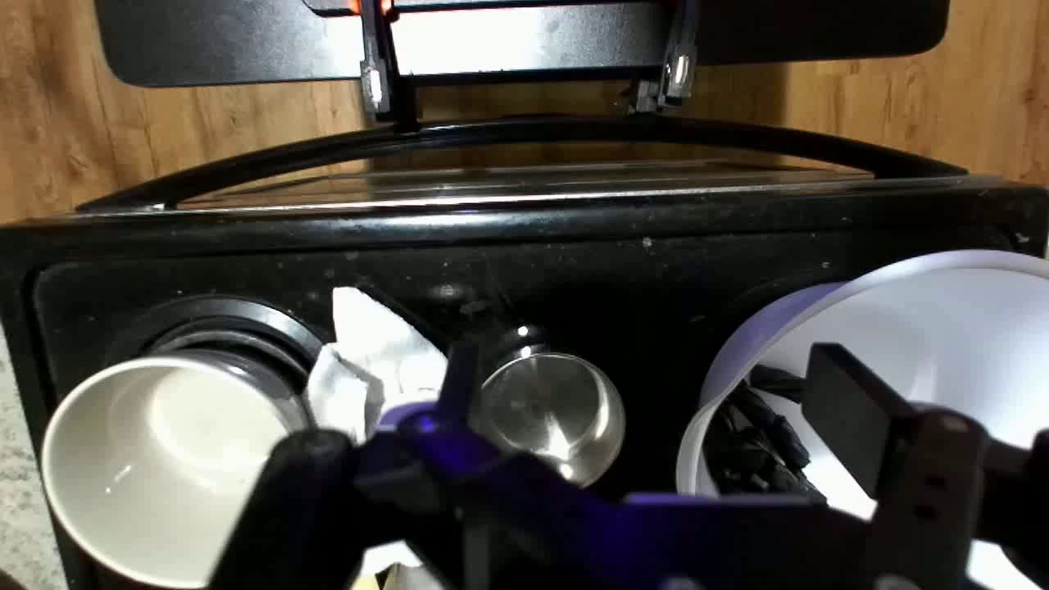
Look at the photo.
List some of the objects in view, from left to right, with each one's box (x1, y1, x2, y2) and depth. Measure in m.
- white ceramic mug: [41, 350, 307, 588], 0.424 m
- white paper towel: [306, 288, 447, 575], 0.415 m
- metal cup: [470, 346, 625, 487], 0.460 m
- white plastic bowl: [677, 251, 1049, 590], 0.399 m
- black plastic part: [731, 385, 810, 470], 0.438 m
- black plastic part: [747, 365, 805, 403], 0.432 m

